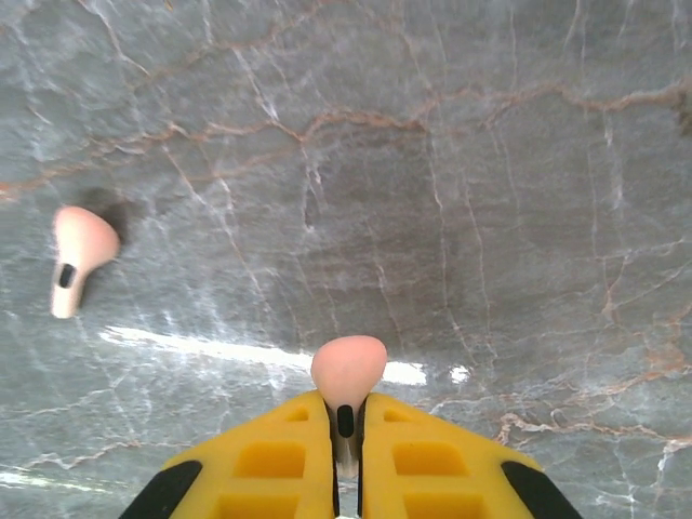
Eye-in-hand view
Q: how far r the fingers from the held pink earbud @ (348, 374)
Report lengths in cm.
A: 0.9
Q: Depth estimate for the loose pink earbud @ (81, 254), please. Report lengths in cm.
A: 10.4
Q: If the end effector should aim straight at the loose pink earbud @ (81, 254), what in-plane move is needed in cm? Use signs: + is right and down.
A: (-6.7, -2.7)
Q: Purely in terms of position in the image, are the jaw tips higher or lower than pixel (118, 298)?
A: lower
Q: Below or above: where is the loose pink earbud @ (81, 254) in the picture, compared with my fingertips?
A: above
